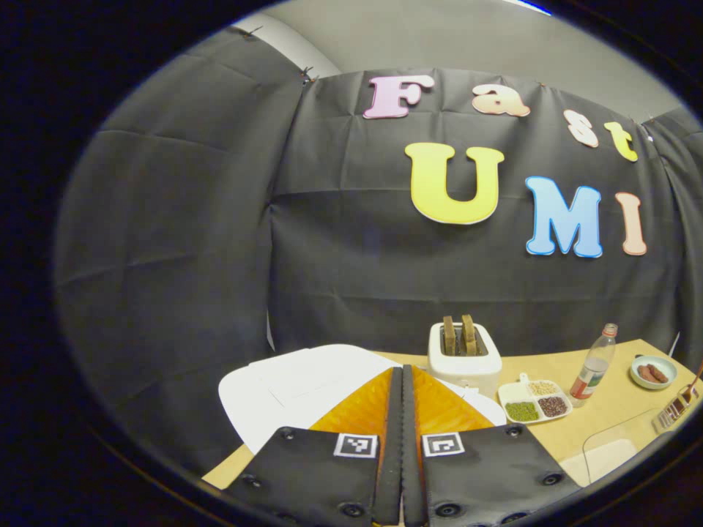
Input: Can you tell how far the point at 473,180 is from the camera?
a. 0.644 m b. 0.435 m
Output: a.
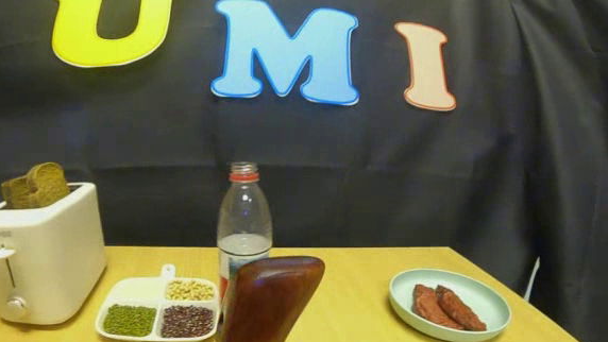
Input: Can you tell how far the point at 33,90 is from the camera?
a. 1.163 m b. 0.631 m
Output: b.
